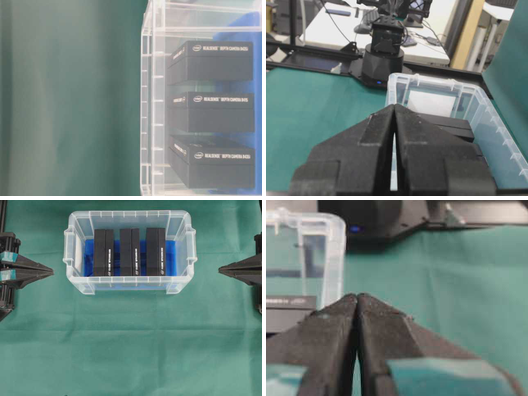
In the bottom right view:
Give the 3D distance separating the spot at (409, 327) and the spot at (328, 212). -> The distance is about 69.8 cm.
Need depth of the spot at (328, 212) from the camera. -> The spot at (328, 212) sits about 77.4 cm away.
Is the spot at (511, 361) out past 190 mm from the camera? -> No
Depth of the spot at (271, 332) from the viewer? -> 41.5 cm from the camera.
